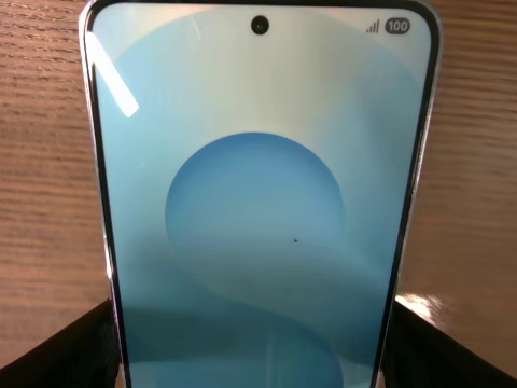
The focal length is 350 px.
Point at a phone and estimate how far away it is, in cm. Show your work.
Position in the image: (261, 97)
Edge pixels: (100, 194), (413, 194)
Span in the image = 413 - 100 = 313 px
Physical span ≈ 7.2 cm
Depth = focal length · physical span / span in the image = 350 · 7.2 / 313 = 8.1 cm
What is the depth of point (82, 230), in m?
0.10
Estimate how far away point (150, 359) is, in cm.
9.0
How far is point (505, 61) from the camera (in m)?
0.09
